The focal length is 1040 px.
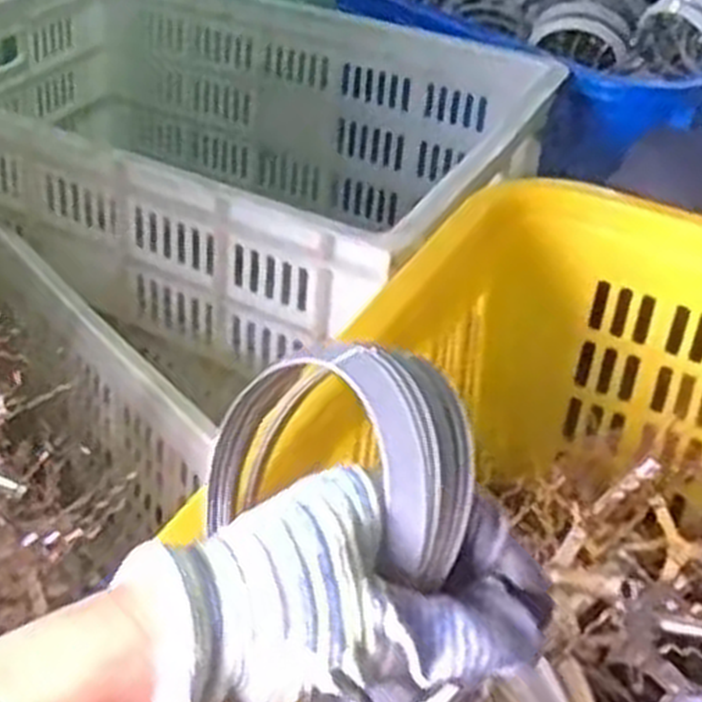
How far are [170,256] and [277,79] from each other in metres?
0.498

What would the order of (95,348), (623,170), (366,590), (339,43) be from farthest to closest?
(339,43), (623,170), (95,348), (366,590)

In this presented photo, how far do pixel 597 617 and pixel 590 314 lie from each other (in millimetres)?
266

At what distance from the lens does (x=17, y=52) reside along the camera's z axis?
1.319 meters

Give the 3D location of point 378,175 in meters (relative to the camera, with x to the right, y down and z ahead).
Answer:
(0.036, -0.230, 1.366)

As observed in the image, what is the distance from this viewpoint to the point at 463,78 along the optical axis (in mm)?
1264

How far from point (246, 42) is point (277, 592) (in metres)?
1.147

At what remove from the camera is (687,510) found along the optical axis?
1.041 m

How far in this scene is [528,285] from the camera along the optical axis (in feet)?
3.268

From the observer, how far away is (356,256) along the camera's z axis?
34.19 inches

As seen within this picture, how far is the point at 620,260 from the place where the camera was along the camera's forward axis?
3.110 ft

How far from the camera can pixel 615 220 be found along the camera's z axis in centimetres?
92.2

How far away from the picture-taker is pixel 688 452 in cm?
102.3

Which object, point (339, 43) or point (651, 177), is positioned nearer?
point (651, 177)

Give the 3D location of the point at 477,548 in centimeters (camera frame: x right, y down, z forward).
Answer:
(3.9, 6.2, 37.0)

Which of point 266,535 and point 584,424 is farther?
point 584,424

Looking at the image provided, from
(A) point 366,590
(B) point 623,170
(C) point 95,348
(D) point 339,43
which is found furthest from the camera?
(D) point 339,43

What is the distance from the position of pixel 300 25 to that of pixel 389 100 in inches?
6.15

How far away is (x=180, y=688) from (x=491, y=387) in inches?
31.40

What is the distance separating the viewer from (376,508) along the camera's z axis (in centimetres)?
35.3

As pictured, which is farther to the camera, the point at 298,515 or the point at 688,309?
the point at 688,309

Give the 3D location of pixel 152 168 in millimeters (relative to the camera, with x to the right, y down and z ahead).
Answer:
(-185, -169, 948)

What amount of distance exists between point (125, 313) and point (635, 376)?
0.490 meters
